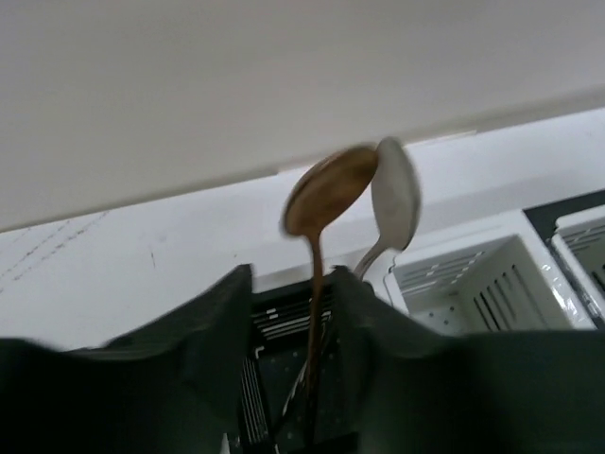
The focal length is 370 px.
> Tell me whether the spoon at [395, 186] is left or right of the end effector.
right
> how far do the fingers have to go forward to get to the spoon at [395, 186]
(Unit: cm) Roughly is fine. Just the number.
3
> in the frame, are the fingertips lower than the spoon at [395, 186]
yes
